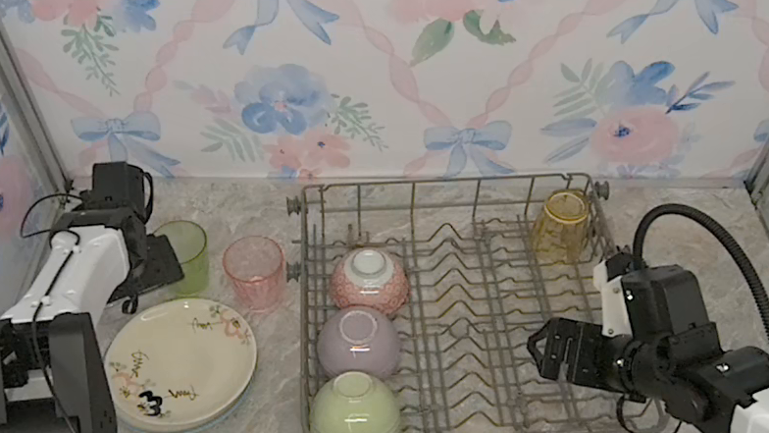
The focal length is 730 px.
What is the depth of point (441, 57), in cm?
108.8
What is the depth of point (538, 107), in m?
1.161
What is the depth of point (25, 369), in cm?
57.3
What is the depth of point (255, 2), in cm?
102.0
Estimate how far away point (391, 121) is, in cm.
117.5
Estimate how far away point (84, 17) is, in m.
1.028
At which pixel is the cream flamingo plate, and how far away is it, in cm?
(168, 363), 97.9 cm
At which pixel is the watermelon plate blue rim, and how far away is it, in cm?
(205, 429), 91.5 cm
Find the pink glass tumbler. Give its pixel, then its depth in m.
(252, 264), 1.039 m
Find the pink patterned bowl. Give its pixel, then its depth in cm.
(364, 277), 103.6 cm
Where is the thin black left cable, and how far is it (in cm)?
(47, 202), 82.9 cm
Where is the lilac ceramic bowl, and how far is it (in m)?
(349, 339), 0.951 m
